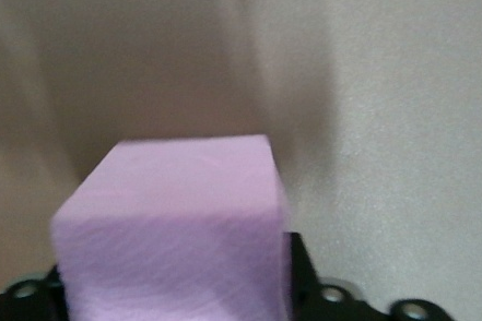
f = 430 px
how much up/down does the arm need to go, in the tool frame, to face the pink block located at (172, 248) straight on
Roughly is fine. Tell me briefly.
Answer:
Just 3 cm up.
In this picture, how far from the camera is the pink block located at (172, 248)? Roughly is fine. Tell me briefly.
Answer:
11 cm, roughly.
